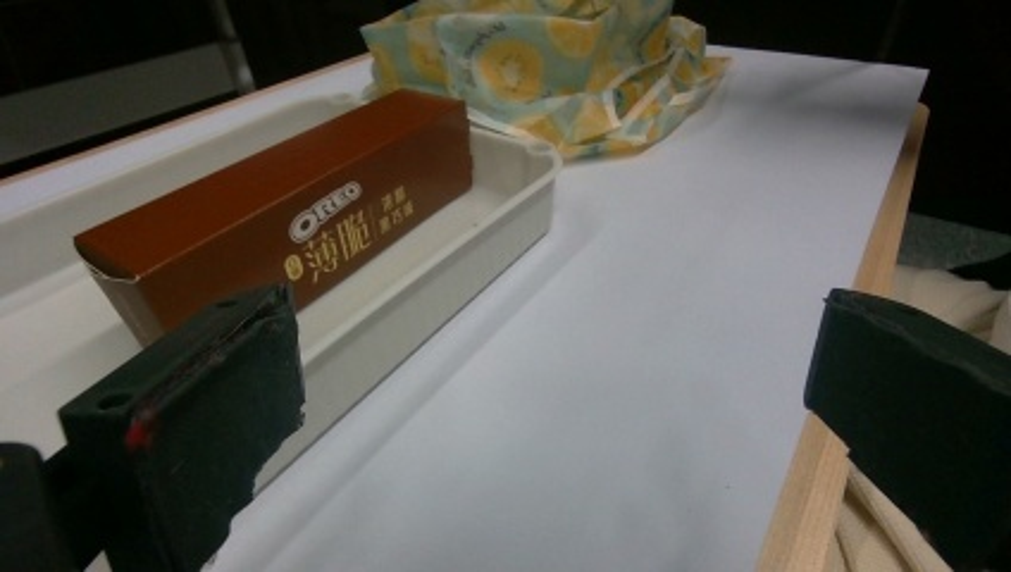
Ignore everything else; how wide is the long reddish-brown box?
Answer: ~2.7 inches.
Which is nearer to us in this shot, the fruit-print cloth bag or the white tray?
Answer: The white tray.
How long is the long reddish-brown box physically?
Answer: ~7.5 inches.
